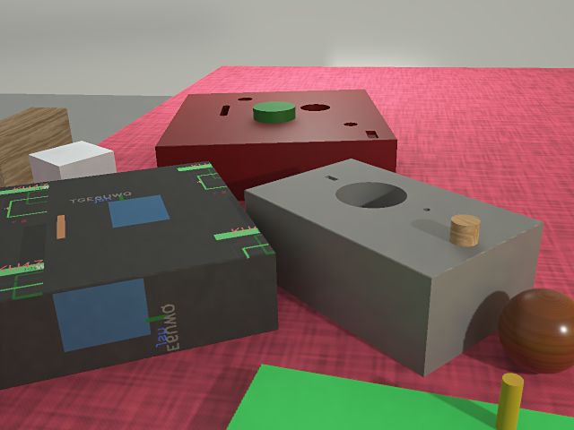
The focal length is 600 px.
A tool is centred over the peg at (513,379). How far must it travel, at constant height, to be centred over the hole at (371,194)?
Approximately 6 in
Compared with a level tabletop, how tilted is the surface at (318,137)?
Approximately 1 degree
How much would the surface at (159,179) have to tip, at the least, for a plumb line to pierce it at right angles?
Approximately 0 degrees
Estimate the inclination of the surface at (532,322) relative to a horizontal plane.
Approximately 52 degrees
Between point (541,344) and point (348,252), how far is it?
Approximately 4 in
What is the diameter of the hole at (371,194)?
Approximately 2 in
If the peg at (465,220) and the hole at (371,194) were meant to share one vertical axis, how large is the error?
Approximately 3 in
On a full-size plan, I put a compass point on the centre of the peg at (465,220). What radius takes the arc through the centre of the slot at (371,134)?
Approximately 9 in
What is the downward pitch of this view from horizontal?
Approximately 24 degrees
